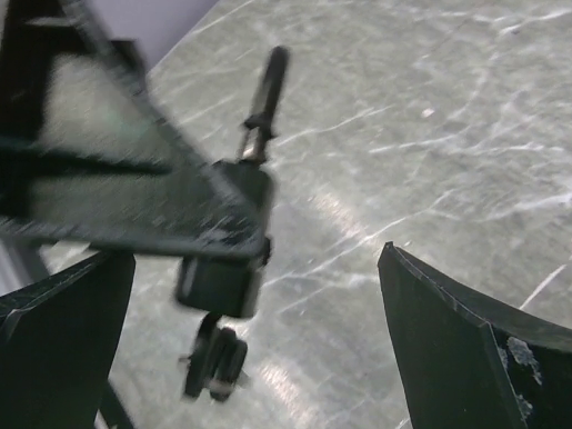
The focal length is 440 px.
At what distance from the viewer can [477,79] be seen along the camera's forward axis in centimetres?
43.3

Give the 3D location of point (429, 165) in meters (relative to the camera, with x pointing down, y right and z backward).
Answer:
(-0.048, 0.137, -0.423)

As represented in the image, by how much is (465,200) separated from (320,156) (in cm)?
14.9

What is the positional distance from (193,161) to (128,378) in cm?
40.3

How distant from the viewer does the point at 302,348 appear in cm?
40.9

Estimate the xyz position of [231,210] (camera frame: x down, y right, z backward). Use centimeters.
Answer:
(-0.1, -1.6, -12.6)

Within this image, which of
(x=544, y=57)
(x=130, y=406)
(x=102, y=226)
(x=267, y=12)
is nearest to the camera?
(x=102, y=226)

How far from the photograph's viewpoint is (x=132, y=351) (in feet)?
1.52

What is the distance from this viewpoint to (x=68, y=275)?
0.358 feet

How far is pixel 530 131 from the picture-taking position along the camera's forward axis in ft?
1.32

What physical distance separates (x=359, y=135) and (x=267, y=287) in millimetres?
183

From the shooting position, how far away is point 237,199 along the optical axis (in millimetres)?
127

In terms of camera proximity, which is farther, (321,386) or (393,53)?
(393,53)

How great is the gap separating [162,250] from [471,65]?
419 mm

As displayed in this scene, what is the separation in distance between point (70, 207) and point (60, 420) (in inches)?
2.15

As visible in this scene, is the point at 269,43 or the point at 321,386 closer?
the point at 321,386

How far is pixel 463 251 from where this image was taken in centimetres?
39.1

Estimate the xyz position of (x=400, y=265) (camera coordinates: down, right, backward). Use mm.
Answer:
(14, 32, -126)

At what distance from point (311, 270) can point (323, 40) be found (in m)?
0.27

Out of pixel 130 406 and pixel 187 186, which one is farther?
pixel 130 406

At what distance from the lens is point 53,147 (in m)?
0.12

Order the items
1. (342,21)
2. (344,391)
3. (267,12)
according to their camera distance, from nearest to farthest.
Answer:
(344,391) < (342,21) < (267,12)

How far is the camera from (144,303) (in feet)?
1.56
